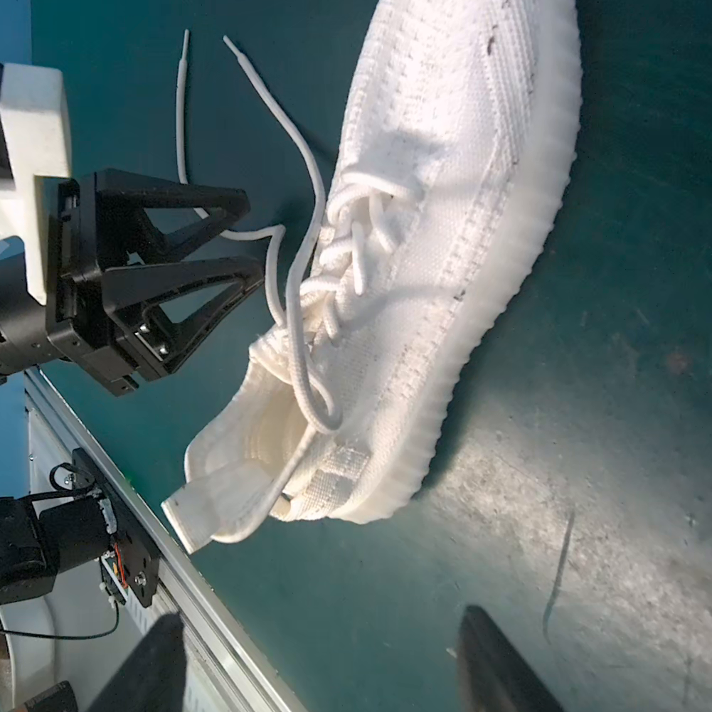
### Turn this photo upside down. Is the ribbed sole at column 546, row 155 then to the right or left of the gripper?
Left

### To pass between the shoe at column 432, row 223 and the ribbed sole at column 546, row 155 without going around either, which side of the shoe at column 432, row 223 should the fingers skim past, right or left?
Right

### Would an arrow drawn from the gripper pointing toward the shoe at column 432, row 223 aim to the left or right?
Right

